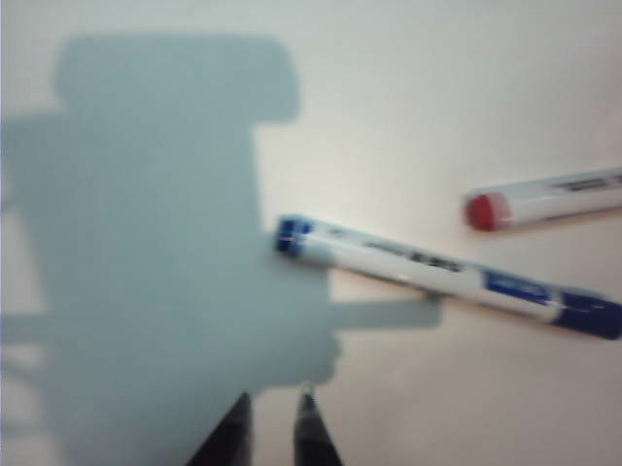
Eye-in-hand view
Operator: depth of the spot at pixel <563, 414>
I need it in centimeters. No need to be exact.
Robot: 20 centimetres
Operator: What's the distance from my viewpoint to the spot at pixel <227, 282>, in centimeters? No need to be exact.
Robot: 17 centimetres
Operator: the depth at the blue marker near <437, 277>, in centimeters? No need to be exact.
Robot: 17 centimetres
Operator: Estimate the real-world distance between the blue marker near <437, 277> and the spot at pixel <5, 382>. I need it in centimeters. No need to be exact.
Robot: 17 centimetres
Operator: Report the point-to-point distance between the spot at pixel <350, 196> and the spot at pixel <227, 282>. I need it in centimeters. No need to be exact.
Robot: 6 centimetres
